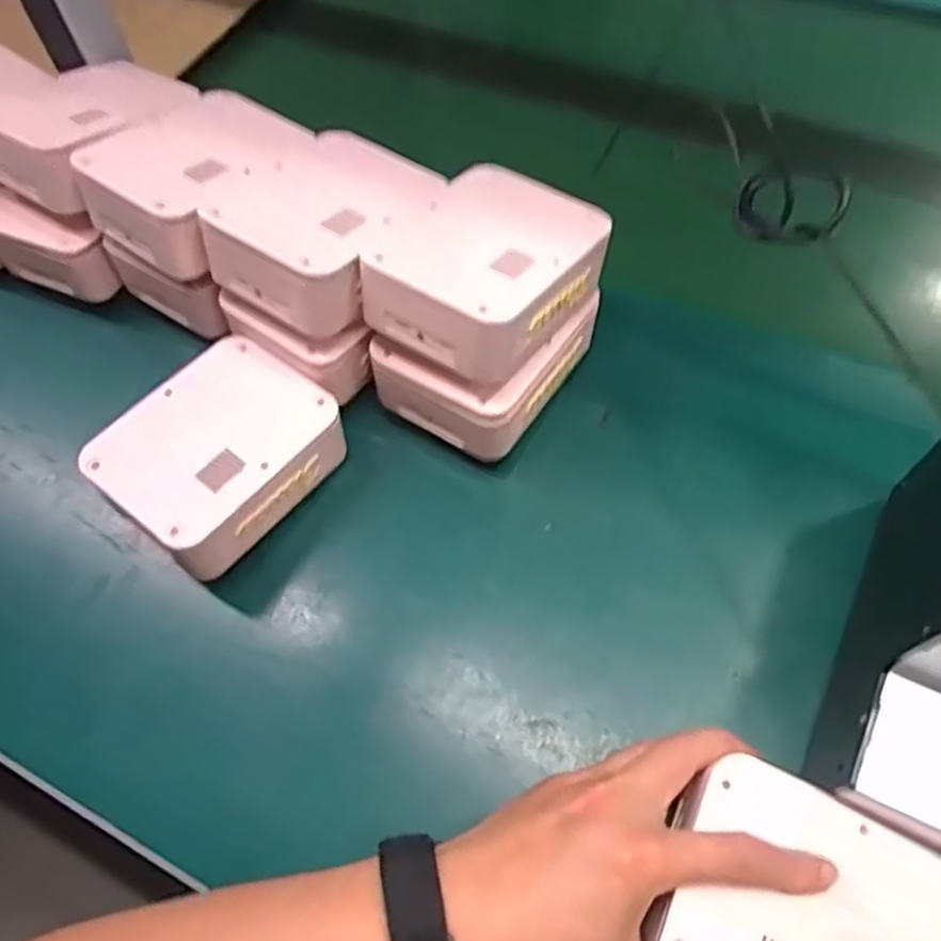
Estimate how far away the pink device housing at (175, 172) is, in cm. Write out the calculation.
Endpoints: (250, 99), (125, 249)
Physical span ≈ 12.3 cm
Apparent span = √((250 - 125)² + (249 - 99)²) = 195 px
Focal length ≈ 770 px
Distance = focal length × physical span / apparent span = 770 × 12.3 / 195 = 48.6 cm
